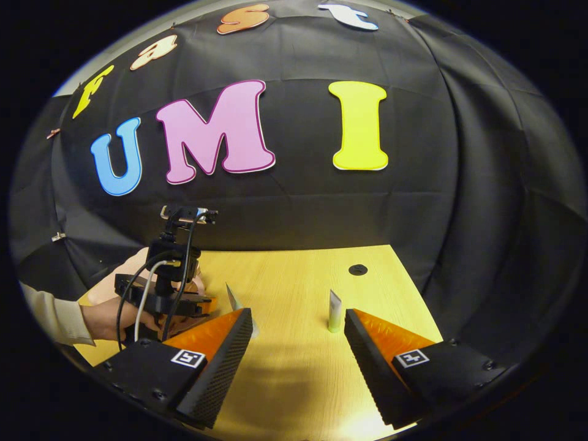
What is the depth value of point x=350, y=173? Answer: 51.8 cm.
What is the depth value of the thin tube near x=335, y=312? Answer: 30.2 cm.
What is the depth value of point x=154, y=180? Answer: 52.3 cm.
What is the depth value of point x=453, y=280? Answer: 50.3 cm.
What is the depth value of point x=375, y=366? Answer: 6.4 cm.
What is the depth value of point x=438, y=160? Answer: 47.5 cm.
